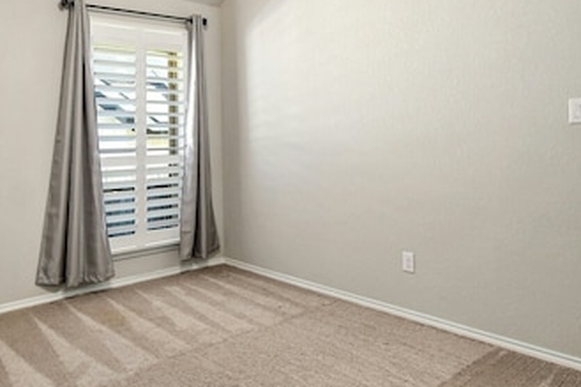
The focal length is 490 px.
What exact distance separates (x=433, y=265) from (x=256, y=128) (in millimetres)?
1868

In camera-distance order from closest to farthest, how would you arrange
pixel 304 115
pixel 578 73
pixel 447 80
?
pixel 578 73, pixel 447 80, pixel 304 115

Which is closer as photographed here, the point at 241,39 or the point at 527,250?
the point at 527,250

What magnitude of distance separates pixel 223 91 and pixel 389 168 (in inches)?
76.2

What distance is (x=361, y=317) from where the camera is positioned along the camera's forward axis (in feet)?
11.0

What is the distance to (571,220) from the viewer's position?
2588 millimetres

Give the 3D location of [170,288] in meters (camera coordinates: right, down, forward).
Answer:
(-0.96, 0.73, 3.90)

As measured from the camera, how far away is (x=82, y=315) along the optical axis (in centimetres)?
332

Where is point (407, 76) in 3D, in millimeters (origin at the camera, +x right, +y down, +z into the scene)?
(736, -758, 3103)

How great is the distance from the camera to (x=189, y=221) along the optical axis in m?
4.25

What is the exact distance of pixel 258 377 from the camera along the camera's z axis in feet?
8.38

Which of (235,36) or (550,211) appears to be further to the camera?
(235,36)

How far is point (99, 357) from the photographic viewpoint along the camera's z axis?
2715 mm

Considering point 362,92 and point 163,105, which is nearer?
point 362,92

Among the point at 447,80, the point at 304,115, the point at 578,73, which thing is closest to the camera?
the point at 578,73

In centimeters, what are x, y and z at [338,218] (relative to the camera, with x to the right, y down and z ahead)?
(33, 16, 365)

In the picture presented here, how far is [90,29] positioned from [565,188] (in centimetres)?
333

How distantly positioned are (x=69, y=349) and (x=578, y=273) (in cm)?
272

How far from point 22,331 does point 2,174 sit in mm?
1065

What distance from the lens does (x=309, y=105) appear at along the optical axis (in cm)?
372

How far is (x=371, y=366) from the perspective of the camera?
2.68 metres

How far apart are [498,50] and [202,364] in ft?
7.63

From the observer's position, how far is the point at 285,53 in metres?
3.85
